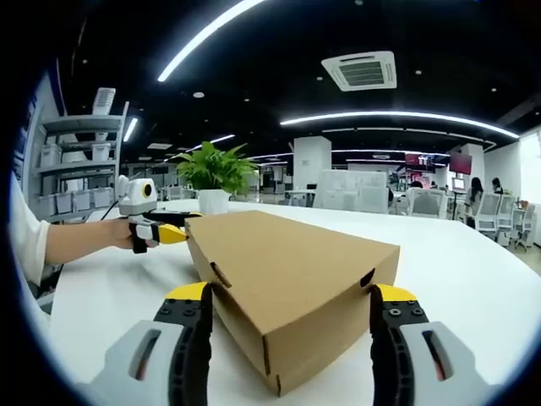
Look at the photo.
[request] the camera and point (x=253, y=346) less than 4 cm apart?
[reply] No
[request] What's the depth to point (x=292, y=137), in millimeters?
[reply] Approx. 5055 mm
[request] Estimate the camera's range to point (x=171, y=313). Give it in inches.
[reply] Approx. 2.4 in
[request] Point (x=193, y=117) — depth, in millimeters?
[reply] Approx. 3420 mm
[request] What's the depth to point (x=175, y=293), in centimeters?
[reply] Approx. 7.9 cm
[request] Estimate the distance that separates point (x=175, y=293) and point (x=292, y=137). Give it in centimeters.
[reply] Approx. 543.6 cm
